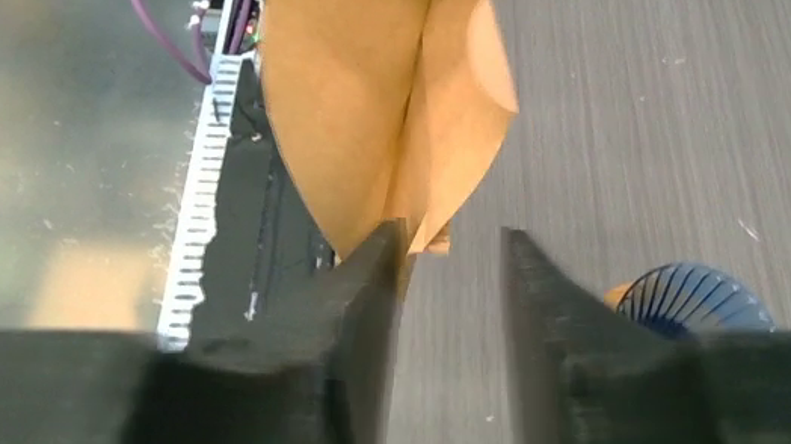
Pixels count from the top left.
Q: Range to the filter near (686, 298)?
(A) 33.4 centimeters (B) 64.5 centimeters
A: A
Q: The gripper must shift which way to line up with the filter near (686, 298), left or right?
(A) left (B) right
A: B
